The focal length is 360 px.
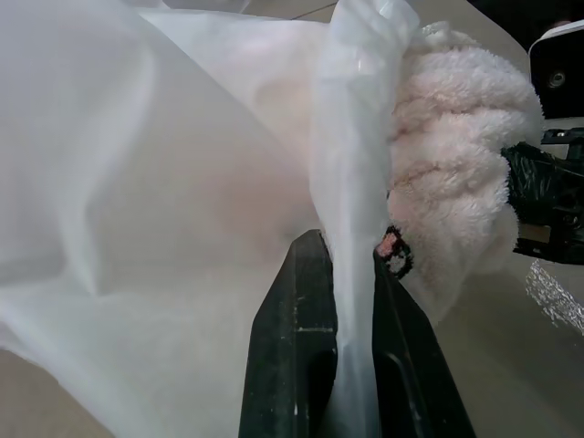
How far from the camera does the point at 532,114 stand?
0.11 metres

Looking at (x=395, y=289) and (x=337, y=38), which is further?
(x=337, y=38)

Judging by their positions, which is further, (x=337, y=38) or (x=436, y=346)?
(x=337, y=38)

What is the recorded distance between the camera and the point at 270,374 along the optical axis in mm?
56

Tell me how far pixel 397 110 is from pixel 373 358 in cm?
7.2

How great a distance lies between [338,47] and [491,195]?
5.7 cm

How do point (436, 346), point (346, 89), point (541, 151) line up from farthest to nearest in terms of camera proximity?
point (541, 151)
point (346, 89)
point (436, 346)

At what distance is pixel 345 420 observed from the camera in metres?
0.06

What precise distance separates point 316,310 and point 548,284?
1.054 ft

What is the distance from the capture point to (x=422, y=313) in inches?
2.54

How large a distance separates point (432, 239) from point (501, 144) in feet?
0.11

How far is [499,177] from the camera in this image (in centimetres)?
9.8

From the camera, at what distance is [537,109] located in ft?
0.36

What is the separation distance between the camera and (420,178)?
100 millimetres

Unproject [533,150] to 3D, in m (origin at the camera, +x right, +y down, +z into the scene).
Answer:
(0.081, -0.024, 0.119)

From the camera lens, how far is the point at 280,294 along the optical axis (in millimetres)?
67

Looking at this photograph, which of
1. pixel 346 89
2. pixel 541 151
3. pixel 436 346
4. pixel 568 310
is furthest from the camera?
pixel 568 310

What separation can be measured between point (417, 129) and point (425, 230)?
0.03m

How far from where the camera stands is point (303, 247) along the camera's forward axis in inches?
2.97

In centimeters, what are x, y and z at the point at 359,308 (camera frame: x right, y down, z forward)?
(1.2, 1.6, 6.3)

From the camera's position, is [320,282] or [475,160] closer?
[320,282]

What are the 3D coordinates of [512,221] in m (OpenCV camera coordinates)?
(0.064, 0.000, 0.104)
